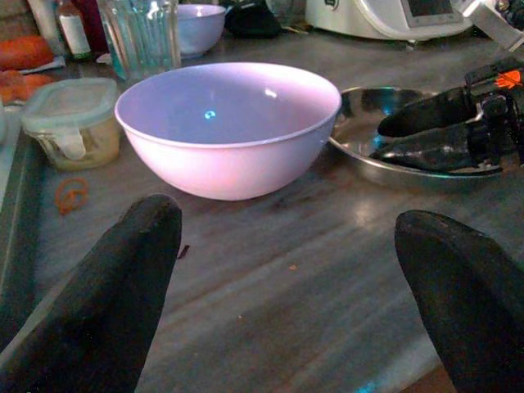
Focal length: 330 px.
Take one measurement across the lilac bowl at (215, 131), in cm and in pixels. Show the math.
True span: about 11.5 cm
Endpoints: (124, 131), (331, 131)
Span in pixels = 331 - 124 = 207 px
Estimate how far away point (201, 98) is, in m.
0.265
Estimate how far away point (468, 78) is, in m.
0.221
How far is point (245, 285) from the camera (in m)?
0.173
